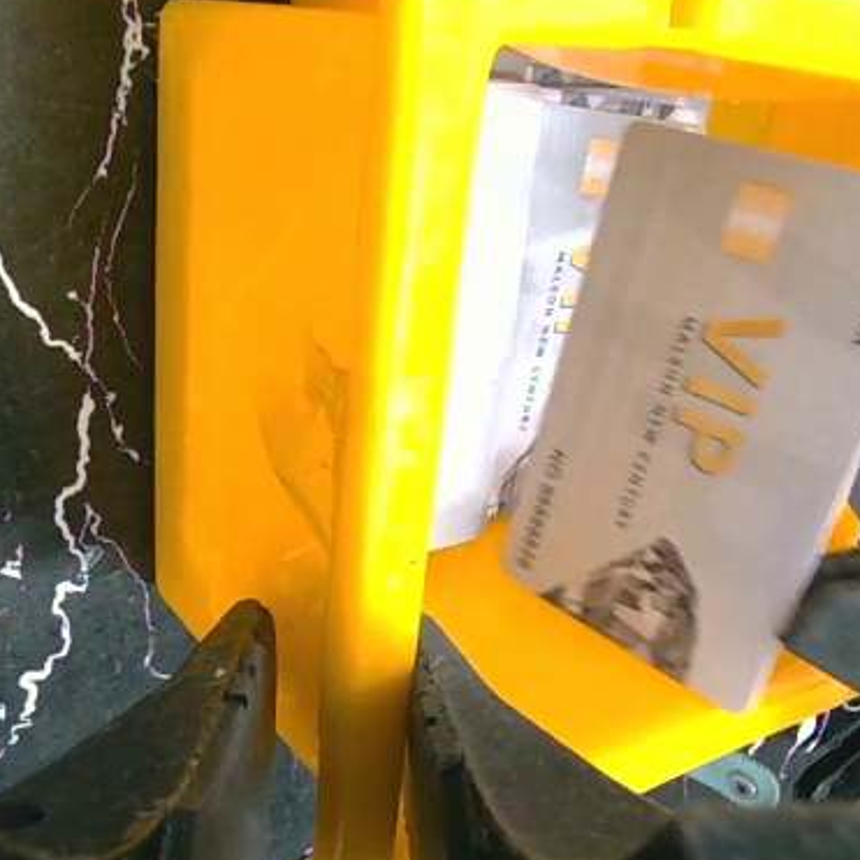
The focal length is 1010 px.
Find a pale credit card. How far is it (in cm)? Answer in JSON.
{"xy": [768, 253], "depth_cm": 16.1}
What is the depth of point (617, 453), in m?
0.19
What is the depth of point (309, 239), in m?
0.11
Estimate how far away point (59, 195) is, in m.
0.15
